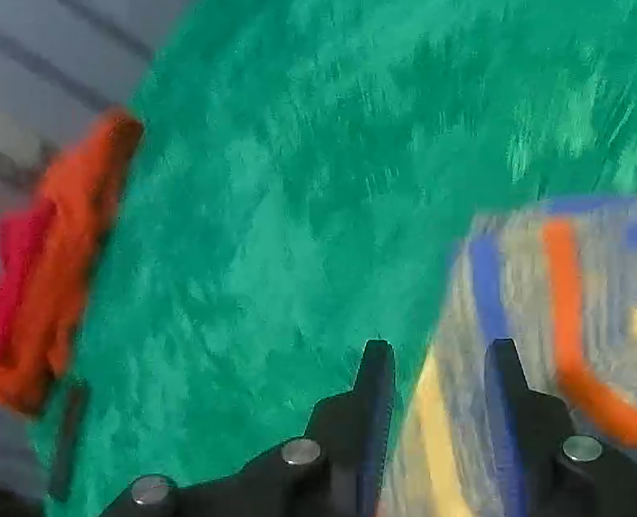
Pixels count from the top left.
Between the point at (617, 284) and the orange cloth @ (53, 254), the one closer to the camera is the point at (617, 284).
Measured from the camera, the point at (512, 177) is 7 in away.
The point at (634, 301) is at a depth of 5 in.
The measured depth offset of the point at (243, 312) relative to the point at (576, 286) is 6 in.
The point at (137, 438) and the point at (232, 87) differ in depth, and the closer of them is the point at (137, 438).
